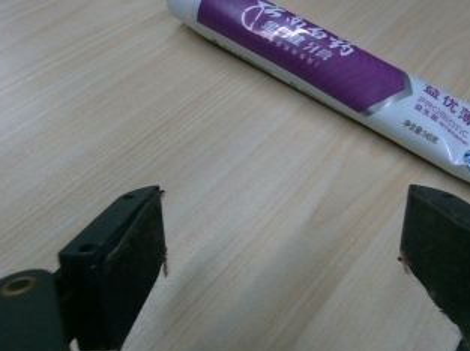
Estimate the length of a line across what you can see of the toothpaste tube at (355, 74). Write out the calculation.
Actual span ≈ 3.0 cm
Edge pixels: (336, 109), (367, 54)
Apparent span = √((367 − 336)² + (109 − 54)²) = 63 px
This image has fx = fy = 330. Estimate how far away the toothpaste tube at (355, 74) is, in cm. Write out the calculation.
Depth = focal length × actual span / apparent span = 330 × 3.0 / 63 = 15.7 cm
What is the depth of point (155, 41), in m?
0.187
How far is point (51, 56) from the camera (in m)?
0.175
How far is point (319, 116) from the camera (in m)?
0.168
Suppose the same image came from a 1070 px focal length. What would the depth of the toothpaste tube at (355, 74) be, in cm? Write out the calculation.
Depth = focal length × actual span / apparent span = 1070 × 3.0 / 63 = 51.0 cm
